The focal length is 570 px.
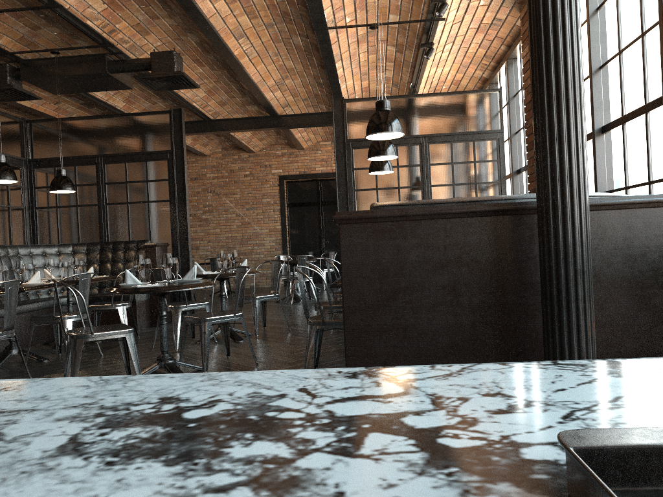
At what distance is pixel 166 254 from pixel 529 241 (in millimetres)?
2886

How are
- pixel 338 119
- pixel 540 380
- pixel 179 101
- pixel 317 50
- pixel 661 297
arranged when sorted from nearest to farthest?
pixel 540 380
pixel 661 297
pixel 317 50
pixel 338 119
pixel 179 101

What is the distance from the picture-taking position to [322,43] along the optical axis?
7059 mm

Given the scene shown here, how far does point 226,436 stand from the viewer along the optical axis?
1.02ft

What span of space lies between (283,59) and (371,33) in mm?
1487

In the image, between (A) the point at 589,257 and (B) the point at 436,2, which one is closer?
(A) the point at 589,257

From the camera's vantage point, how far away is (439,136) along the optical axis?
26.5 feet

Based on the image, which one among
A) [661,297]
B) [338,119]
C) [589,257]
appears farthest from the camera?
[338,119]

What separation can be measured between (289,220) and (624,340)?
12.9m

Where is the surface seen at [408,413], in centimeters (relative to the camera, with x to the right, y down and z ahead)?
(4, 10, 33)

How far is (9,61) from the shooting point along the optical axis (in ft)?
23.0

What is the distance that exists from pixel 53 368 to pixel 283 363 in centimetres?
215

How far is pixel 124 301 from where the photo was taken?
22.0ft

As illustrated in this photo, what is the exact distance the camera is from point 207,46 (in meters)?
7.23

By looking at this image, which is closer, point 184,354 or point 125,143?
point 184,354

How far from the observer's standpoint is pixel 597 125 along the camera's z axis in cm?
495

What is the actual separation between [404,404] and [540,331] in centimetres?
245

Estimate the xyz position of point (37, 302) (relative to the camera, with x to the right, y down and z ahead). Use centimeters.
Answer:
(-349, 64, 680)

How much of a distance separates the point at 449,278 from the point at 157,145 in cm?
670

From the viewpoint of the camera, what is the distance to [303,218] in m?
15.2

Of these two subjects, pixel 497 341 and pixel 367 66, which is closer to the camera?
pixel 497 341

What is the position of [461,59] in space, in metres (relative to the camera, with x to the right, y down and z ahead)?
(1.96, -2.84, 8.62)

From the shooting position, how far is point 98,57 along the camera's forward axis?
6921mm
